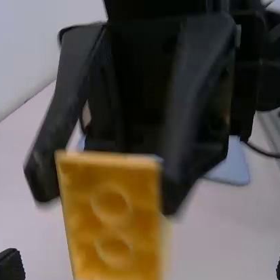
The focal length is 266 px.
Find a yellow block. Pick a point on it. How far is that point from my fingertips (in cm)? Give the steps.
Where the fingertips would meet: at (150, 261), depth ≈ 9.5 cm
Yellow block: at (87, 227), depth ≈ 7.7 cm
Forward = object depth - fingertip depth = 7.7 - 9.5 = -1.8 cm
Right of the fingertips ≈ -1.9 cm
Down from the fingertips ≈ -1.6 cm
Distance = √(forward² + right² + down²) = √((-1.8)² + (-1.9)² + (-1.6)²) = 3.1 cm
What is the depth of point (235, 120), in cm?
14.7
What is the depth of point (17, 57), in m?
0.664
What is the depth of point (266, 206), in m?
0.518
